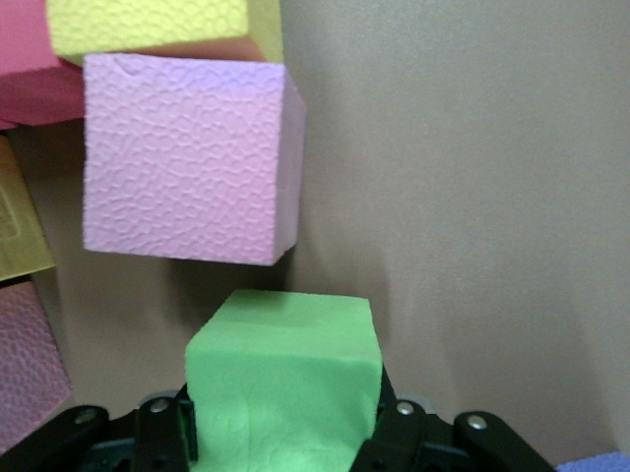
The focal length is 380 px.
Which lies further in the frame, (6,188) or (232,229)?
(6,188)

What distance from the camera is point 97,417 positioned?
10.6 cm

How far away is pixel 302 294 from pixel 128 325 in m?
0.089

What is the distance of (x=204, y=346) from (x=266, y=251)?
34 millimetres

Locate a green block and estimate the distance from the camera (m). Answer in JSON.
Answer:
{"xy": [283, 378], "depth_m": 0.113}

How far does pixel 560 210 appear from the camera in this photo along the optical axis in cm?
16.6

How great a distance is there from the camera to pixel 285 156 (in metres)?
0.127

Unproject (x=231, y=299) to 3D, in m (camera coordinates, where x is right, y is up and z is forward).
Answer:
(-0.035, -0.024, 0.153)

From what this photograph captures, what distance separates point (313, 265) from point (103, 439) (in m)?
0.101

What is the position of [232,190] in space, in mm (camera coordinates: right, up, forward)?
(-26, 15, 116)

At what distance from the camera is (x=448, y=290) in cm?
17.3

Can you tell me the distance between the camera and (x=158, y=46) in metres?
0.110

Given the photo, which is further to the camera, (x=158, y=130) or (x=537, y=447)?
(x=537, y=447)

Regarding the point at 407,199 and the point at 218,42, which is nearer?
the point at 218,42

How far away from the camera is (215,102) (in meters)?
0.112

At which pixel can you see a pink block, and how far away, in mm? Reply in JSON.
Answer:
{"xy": [188, 158], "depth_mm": 115}

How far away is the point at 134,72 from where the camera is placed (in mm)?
112

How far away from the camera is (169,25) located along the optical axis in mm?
108

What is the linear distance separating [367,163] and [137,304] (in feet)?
0.417
